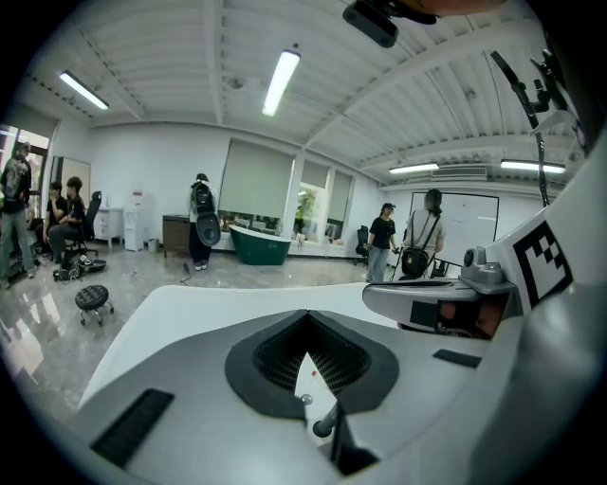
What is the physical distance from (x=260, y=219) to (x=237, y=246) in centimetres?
101.0

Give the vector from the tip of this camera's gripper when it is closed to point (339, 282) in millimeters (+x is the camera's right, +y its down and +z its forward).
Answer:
(624, 742, 2489)

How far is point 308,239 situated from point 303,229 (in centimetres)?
32.0

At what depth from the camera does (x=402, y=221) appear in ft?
13.122

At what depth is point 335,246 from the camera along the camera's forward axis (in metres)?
4.118

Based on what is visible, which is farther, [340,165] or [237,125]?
[340,165]

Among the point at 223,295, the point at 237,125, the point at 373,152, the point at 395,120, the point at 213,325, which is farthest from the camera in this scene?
the point at 373,152

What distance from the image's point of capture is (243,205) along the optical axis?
120.17 inches

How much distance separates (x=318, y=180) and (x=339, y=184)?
2.211 ft

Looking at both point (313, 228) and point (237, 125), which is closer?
point (237, 125)

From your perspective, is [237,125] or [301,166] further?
[301,166]

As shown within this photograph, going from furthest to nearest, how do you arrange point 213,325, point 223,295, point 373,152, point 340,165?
point 340,165, point 373,152, point 223,295, point 213,325

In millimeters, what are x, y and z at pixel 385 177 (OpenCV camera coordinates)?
(2568, -2024, 4045)

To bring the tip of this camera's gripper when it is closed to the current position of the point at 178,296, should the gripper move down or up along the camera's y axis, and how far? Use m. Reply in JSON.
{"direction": "down", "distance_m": 0.215}

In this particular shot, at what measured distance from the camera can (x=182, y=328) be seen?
1.361 ft

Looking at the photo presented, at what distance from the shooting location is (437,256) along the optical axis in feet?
5.008

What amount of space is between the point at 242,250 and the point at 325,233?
7.703 feet

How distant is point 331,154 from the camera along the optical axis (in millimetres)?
3257

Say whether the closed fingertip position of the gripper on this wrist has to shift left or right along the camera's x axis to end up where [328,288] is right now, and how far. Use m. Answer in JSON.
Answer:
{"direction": "right", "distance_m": 0.151}

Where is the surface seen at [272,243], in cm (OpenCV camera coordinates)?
(-61.2, 6.4, 264.9)

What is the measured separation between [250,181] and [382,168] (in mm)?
3554

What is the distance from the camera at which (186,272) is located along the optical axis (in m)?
1.742

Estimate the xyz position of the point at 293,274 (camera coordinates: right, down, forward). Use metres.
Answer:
(-0.218, 0.625, 2.605)

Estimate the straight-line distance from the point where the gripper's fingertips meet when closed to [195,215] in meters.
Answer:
2.241

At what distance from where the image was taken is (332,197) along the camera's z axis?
3.880 metres

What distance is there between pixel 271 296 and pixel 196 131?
3.622 metres

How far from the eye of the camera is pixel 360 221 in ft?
14.219
